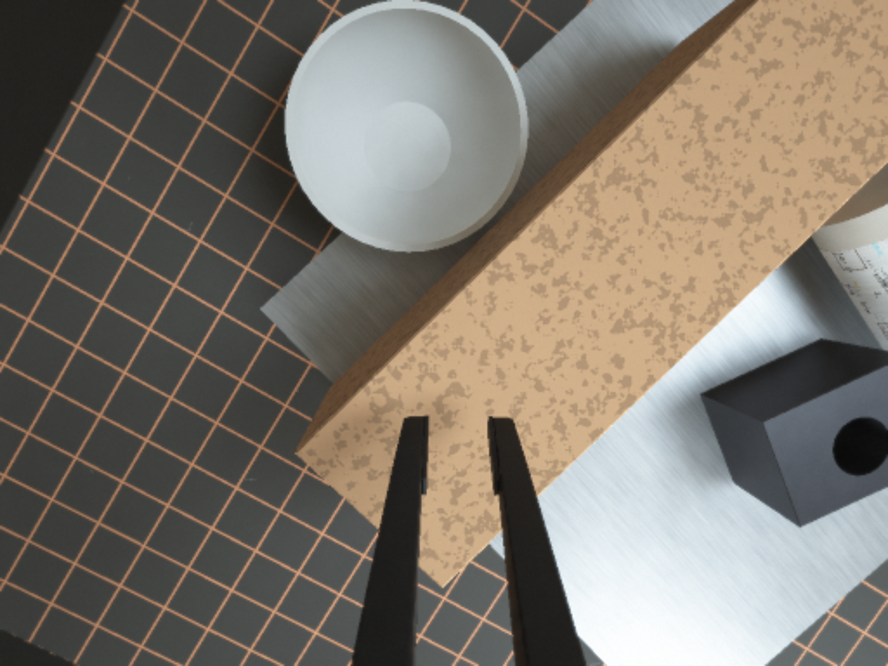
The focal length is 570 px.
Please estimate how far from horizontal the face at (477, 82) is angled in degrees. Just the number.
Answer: 54
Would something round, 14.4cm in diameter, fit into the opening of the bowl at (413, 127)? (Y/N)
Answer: N
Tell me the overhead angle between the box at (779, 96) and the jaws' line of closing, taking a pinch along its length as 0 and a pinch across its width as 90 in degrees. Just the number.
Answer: 45
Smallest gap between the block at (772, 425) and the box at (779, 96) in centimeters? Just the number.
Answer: 7.4
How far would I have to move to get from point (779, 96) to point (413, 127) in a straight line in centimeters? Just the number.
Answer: 16.1
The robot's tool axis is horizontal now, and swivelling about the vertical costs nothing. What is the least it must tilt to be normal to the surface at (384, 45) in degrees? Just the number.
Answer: 35
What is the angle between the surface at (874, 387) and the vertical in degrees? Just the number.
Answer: 90
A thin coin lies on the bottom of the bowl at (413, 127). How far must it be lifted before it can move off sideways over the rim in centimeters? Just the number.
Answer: 3.9
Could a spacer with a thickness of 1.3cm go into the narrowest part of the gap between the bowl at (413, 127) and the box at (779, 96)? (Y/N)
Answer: N
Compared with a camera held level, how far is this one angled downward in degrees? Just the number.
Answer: 81
